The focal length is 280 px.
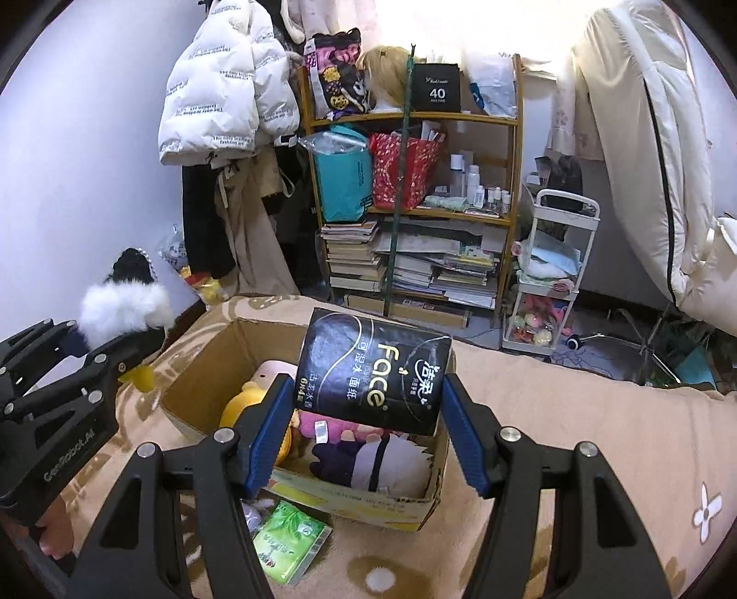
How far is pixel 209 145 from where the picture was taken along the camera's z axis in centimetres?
56.1

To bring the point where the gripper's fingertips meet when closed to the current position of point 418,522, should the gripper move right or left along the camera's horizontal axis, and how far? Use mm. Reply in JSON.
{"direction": "right", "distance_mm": 39}

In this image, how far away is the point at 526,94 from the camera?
0.699m

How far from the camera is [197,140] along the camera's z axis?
0.530 meters

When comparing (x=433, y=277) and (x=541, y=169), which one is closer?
(x=541, y=169)

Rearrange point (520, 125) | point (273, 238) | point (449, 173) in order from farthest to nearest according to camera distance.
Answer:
point (273, 238)
point (449, 173)
point (520, 125)

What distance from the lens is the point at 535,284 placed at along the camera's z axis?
71.5 cm

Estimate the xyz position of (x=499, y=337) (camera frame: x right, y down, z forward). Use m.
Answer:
(0.493, 0.116, 0.980)

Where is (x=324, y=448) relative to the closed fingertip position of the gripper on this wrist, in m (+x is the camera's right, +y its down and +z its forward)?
(-0.040, 0.095, 0.107)

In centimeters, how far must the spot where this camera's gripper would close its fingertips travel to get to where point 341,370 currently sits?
2.0

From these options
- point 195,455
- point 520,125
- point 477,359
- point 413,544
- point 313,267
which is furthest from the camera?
point 313,267

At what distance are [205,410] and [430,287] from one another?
0.898 metres

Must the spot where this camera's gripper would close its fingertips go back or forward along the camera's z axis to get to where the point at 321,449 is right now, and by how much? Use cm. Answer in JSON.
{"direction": "forward", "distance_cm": 10.8}

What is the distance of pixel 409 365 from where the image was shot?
0.381 ft

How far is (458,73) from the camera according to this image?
59.2 centimetres

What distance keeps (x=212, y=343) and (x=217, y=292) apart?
2.964ft

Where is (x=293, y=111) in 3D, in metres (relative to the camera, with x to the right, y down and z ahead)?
(-0.233, -0.616, 0.726)

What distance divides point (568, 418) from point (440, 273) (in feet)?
2.606

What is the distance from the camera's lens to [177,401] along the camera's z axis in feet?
0.716

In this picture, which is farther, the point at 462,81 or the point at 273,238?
the point at 273,238

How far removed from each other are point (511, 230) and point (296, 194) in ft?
2.655

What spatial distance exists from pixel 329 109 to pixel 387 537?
103.3cm

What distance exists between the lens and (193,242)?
34.98 inches

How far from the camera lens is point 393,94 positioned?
71.4 cm

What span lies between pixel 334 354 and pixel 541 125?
44.56 inches

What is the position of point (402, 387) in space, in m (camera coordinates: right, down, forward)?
(0.014, 0.034, 0.113)

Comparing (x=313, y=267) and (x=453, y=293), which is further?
(x=313, y=267)
